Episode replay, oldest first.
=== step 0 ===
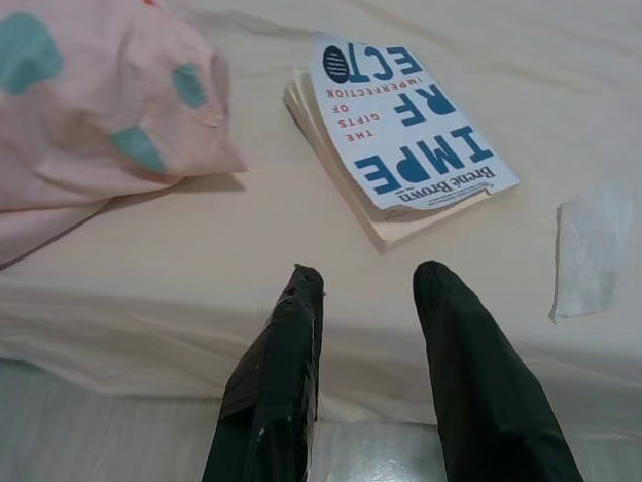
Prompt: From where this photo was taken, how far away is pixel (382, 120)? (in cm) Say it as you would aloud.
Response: thirty-eight centimetres

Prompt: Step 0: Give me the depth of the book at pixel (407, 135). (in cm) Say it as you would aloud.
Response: thirty-seven centimetres

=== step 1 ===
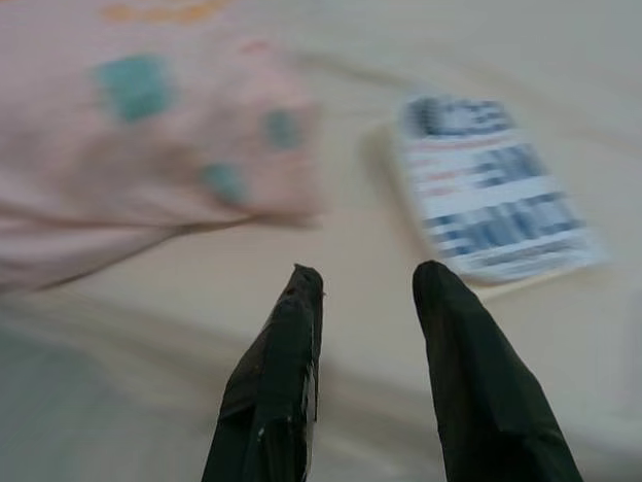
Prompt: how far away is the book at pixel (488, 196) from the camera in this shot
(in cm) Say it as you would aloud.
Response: thirty-six centimetres

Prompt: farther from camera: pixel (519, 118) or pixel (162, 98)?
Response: pixel (519, 118)

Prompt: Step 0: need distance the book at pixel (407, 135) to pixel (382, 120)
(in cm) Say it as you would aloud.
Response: three centimetres

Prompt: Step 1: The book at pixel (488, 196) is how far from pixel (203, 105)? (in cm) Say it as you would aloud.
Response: twenty-four centimetres

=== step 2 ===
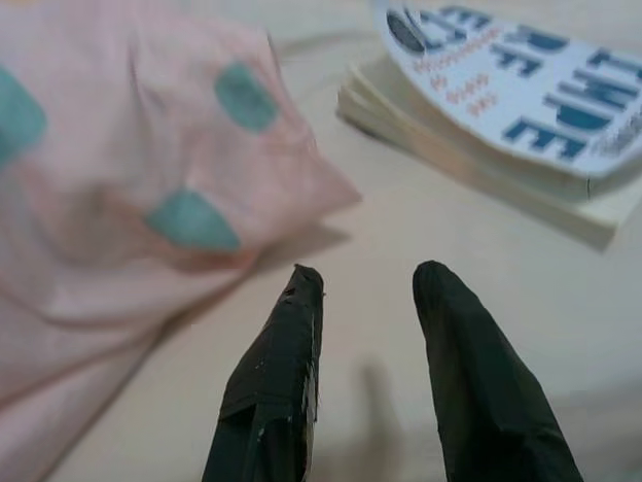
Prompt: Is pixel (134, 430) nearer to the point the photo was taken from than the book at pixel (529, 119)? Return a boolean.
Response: true

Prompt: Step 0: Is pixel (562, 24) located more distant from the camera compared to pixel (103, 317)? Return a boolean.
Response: true

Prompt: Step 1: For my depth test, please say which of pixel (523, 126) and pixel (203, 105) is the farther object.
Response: pixel (523, 126)

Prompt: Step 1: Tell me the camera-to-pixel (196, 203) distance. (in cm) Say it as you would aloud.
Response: thirty-five centimetres

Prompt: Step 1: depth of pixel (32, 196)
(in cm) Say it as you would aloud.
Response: thirty-two centimetres

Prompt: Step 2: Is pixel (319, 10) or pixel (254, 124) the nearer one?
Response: pixel (254, 124)

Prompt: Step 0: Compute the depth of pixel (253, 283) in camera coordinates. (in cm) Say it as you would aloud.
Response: thirty-four centimetres

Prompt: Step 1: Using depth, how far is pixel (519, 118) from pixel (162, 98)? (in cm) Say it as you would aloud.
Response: thirty-five centimetres

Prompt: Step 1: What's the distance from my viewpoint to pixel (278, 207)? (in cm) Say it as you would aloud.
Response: thirty-four centimetres

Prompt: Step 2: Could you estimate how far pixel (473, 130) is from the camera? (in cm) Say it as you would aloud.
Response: twenty-three centimetres

